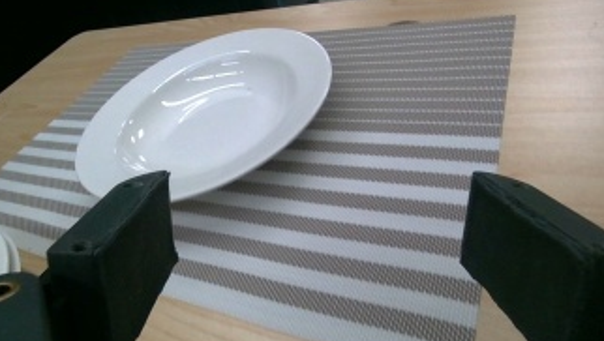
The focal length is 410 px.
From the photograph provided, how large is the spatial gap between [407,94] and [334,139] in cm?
6.6

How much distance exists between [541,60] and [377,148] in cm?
13.4

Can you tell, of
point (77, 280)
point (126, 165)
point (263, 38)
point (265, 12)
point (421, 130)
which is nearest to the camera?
point (77, 280)

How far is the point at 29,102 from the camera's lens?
0.526 meters

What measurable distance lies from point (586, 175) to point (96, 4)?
1.364 metres

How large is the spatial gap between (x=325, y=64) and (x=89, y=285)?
264 mm

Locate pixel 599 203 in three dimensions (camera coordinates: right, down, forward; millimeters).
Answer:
(147, 16, 207)

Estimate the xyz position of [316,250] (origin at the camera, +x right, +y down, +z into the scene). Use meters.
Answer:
(0.008, 0.046, 0.235)

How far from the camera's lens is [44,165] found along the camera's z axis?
39.2cm

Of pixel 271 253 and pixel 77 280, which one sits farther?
pixel 271 253

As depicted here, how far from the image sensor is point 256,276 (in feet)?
0.769

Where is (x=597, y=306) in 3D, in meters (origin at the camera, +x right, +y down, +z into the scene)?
(0.045, 0.021, 0.063)

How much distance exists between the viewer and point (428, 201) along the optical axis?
0.236 metres

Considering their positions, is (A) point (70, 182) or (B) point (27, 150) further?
(B) point (27, 150)

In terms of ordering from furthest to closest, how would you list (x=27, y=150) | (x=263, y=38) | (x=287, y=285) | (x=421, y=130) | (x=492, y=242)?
(x=27, y=150) → (x=263, y=38) → (x=421, y=130) → (x=287, y=285) → (x=492, y=242)

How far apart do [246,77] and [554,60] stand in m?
0.236

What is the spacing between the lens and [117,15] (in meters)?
1.272

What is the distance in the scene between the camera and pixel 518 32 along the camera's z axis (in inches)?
12.70

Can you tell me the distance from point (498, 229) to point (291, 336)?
0.488 feet

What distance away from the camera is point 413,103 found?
29.9 centimetres

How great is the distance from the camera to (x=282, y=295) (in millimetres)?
221

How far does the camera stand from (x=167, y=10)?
4.540 ft

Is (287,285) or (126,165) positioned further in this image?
(126,165)
